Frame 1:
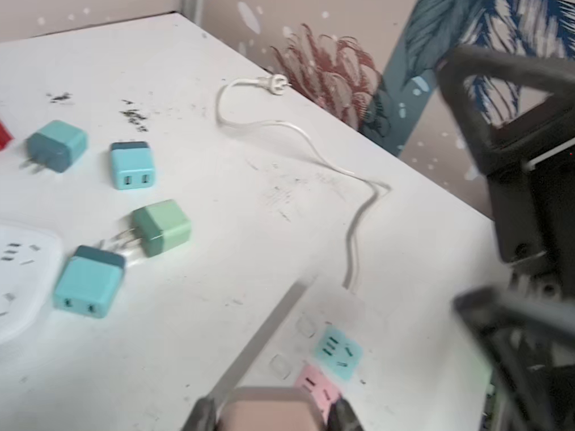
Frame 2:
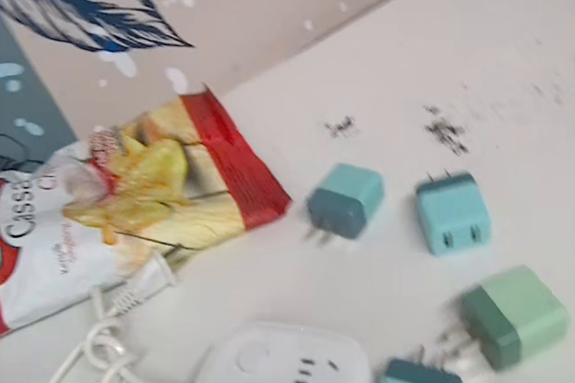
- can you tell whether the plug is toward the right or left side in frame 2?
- right
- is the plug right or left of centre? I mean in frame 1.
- left
